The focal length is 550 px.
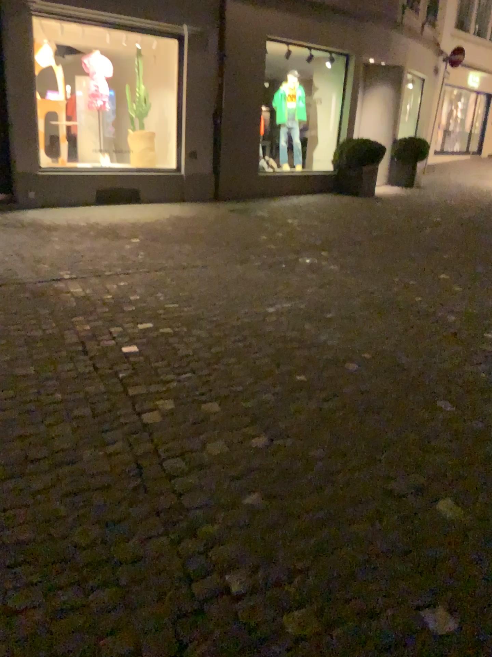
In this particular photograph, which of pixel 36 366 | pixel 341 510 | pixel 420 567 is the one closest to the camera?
pixel 420 567

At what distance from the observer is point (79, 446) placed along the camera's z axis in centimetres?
233

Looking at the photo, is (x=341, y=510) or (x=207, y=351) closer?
(x=341, y=510)

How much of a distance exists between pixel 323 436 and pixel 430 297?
8.43 ft

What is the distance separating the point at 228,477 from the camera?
2.18 meters

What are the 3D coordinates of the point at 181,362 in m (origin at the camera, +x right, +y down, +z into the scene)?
(-0.37, 0.23, 3.16)

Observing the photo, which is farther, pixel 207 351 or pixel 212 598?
pixel 207 351

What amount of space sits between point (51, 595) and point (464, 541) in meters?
1.39

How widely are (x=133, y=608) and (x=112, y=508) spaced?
1.46 ft

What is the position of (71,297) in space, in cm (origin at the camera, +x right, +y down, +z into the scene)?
(-133, -18, 419)

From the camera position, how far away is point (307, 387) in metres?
2.95

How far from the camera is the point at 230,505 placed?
6.65ft

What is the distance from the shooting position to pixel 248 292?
4469mm

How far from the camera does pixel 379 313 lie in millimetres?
4176

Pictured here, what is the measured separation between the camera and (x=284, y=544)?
1.86 m

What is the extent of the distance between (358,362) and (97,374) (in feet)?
5.03

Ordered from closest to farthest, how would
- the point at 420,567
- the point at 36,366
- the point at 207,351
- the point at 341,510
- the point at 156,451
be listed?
the point at 420,567, the point at 341,510, the point at 156,451, the point at 36,366, the point at 207,351

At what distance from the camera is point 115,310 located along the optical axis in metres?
3.94

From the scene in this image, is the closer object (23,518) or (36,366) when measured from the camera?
(23,518)

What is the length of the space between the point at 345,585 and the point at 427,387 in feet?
5.17

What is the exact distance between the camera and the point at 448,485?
2.23 metres

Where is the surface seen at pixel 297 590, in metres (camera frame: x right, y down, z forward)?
(0.16, 0.83, 1.68)

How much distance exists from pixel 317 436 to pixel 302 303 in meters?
1.90
